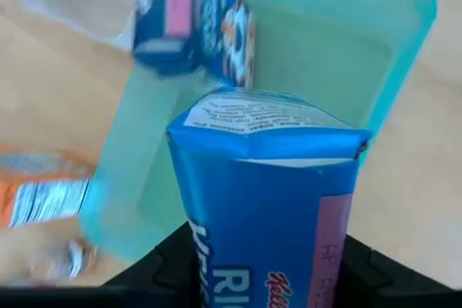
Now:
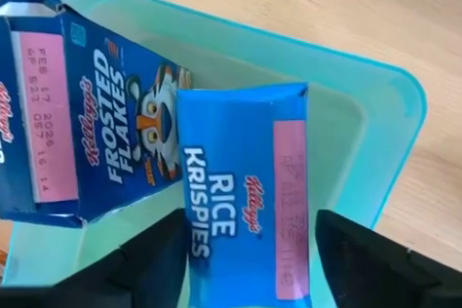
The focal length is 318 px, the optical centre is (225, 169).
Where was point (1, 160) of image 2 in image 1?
[143, 8]
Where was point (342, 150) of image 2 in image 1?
[374, 81]
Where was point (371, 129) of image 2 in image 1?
[400, 63]
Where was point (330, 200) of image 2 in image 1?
[362, 123]
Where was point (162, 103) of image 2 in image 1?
[235, 23]
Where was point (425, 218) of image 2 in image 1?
[445, 140]
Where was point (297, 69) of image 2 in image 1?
[341, 16]
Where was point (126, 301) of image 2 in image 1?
on the gripper
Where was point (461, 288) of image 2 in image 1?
on the gripper
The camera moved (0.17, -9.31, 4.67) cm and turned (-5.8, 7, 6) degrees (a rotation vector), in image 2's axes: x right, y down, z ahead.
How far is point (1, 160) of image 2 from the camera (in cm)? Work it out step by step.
In image 1: (143, 8)
Lens distortion: small
With the camera's turn undone = (143, 8) rotated by (5.8, -7, -6) degrees = (73, -31)
Parallax in y = -31 - 160 = -191 px
Pixels from centre = -31 - 169 = -200 px
Depth = (focal length * move down - pixels from centre * move ahead) / parallax = (318 * (-9.31) - (-200) * 4.67) / (-191) = (-2960.58 - (-934)) / (-191) = -2026.58 / (-191) = 10.6 cm
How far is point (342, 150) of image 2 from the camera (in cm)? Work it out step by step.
In image 1: (374, 81)
Lens distortion: small
With the camera's turn undone = (374, 81) rotated by (5.8, -7, -6) degrees = (322, 37)
Parallax in y = 37 - 150 = -113 px
Pixels from centre = 37 - 169 = -132 px
Depth = (focal length * move down - pixels from centre * move ahead) / parallax = (318 * (-9.31) - (-132) * 4.67) / (-113) = (-2960.58 - (-616.44)) / (-113) = -2344.14 / (-113) = 20.7 cm
